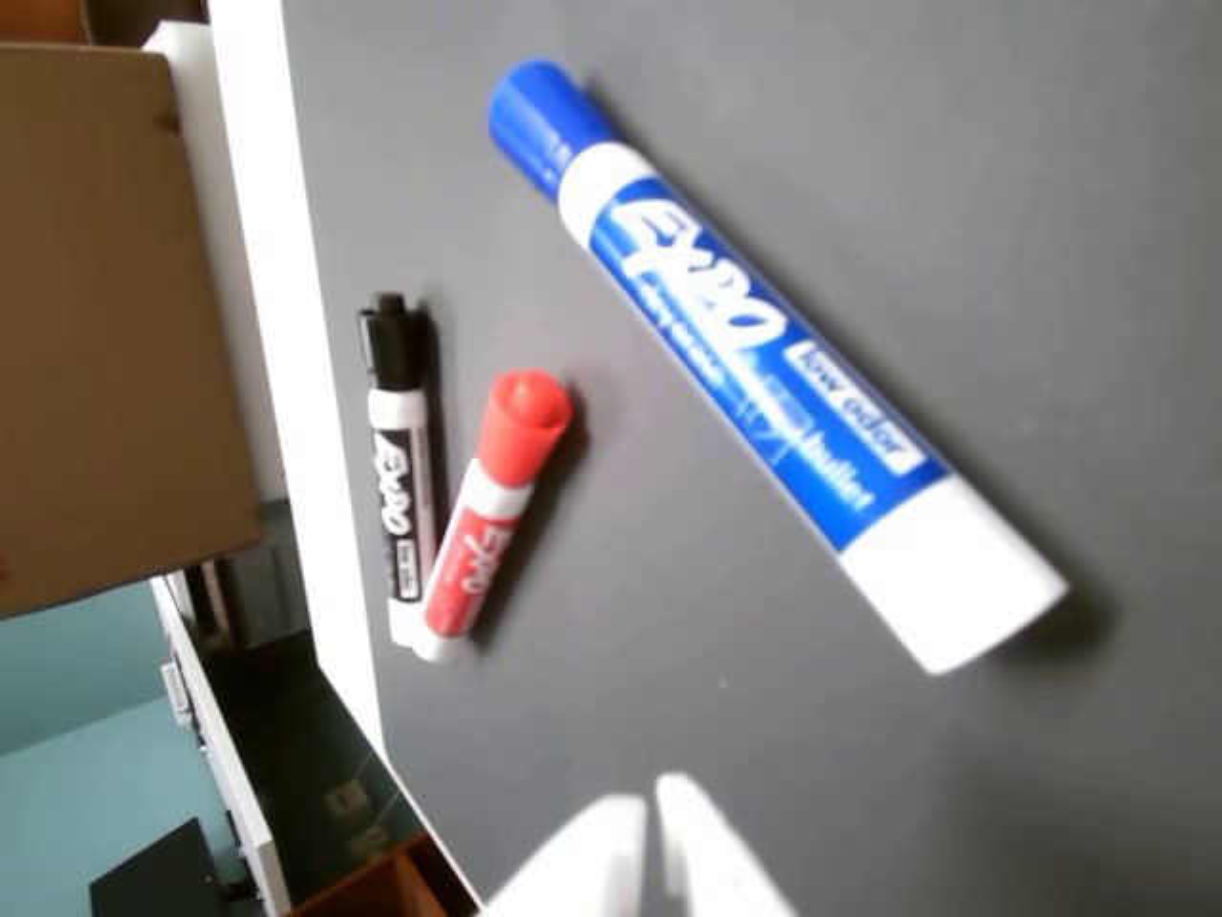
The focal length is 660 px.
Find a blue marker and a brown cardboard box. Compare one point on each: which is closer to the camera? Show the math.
Blue marker: at (764, 363), depth ≈ 9.2 cm
Brown cardboard box: at (105, 325), depth ≈ 54.9 cm
Comparison: 9.2 < 54.9
Answer: blue marker
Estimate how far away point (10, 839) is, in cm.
232.4
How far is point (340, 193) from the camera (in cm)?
23.6
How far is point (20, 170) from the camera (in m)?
0.48
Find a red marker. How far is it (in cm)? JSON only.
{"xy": [493, 512], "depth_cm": 17.2}
